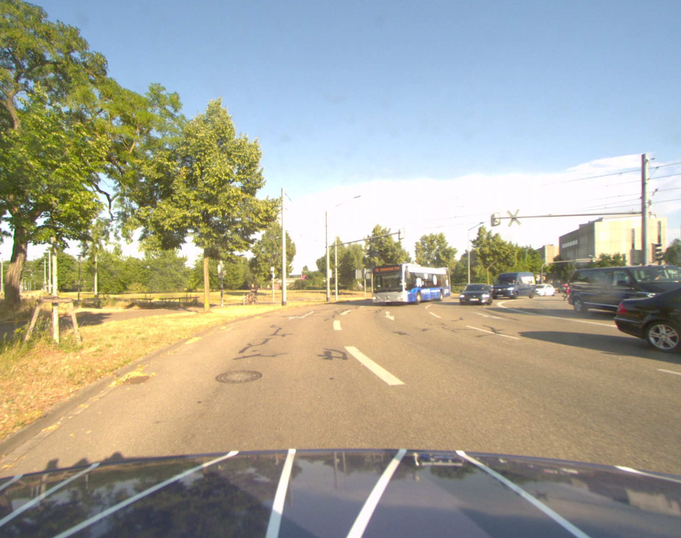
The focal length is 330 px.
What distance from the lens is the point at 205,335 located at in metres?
10.1

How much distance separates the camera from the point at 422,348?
344 inches

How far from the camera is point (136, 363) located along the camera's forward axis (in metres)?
6.04

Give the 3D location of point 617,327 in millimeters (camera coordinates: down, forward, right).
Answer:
(1312, 8080, 5913)

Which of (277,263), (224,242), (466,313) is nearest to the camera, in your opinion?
(224,242)

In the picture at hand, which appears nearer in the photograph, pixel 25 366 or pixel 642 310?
pixel 25 366

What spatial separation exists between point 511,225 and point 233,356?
23.3 metres

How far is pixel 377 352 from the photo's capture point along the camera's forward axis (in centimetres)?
804

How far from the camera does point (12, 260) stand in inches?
580

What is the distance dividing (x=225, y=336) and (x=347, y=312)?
10747 mm

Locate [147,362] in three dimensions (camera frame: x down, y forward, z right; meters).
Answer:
(1.97, 6.28, -4.09)

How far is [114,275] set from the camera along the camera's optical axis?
51.1 m

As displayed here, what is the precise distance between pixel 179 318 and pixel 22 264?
30.6 ft

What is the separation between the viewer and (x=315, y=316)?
17518 mm

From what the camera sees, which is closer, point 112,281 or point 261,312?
point 261,312

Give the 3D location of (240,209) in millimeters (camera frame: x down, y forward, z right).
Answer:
(-3151, 17050, -5444)

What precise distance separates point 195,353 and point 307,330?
5.03 m

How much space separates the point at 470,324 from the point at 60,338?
13355 millimetres

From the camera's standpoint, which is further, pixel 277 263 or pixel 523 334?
pixel 277 263

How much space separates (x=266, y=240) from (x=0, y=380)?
112 feet

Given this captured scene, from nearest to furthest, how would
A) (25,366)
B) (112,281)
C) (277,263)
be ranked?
(25,366) → (277,263) → (112,281)

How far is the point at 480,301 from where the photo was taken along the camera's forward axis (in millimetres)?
23147

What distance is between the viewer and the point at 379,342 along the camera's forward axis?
9.43 meters
